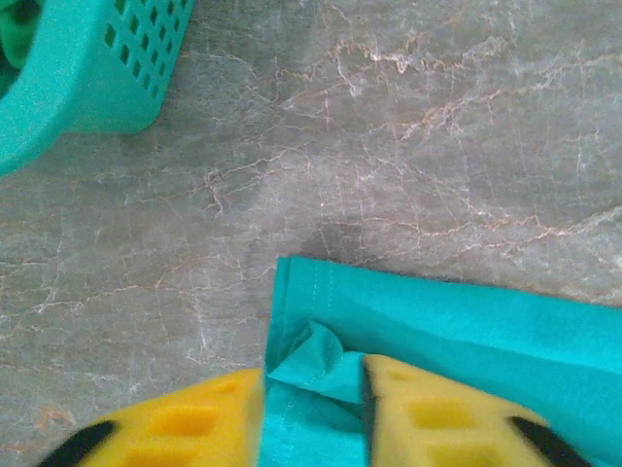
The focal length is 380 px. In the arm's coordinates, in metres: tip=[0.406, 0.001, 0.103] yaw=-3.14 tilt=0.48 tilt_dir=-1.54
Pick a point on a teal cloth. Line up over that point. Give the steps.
Teal cloth: at (542, 352)
Going straight down, the gripper lands at: (316, 317)
Gap right in the picture: about 0.099 m
Gap up in the picture: about -0.016 m
Picture right, in the arm's axes = (cos(yaw), sin(yaw)) = (cos(-3.14), sin(-3.14)) = (-1.000, -0.002)
Picture up, in the arm's axes = (-sin(yaw), cos(yaw)) = (0.002, -1.000)
Move = gap right * picture right + gap up * picture up = 0.099 * (-1.000, -0.002) + (-0.016) * (0.002, -1.000) = (-0.099, 0.016) m
Target = tip + move = (0.406, 0.001) + (-0.099, 0.016) = (0.307, 0.017) m
Length of the move = sqrt((-0.099)^2 + 0.016^2) = 0.100 m
Already lined up (within 0.02 m)? 0.100 >= 0.02, so no
